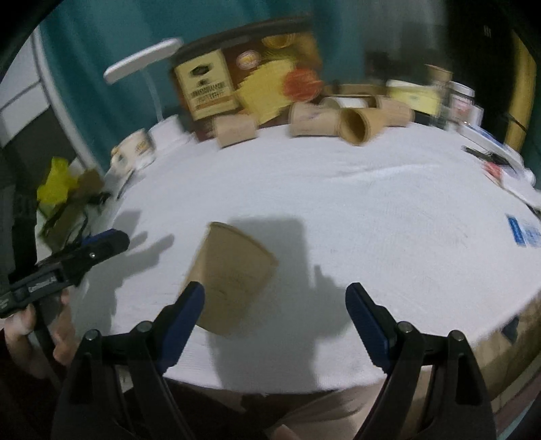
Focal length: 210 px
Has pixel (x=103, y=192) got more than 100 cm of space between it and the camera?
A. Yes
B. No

B. No

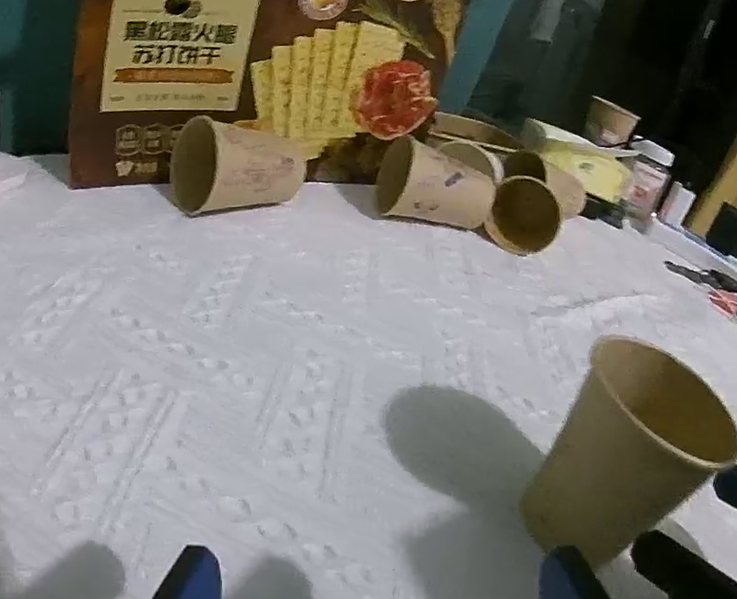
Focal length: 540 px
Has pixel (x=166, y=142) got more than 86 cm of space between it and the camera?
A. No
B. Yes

A. No

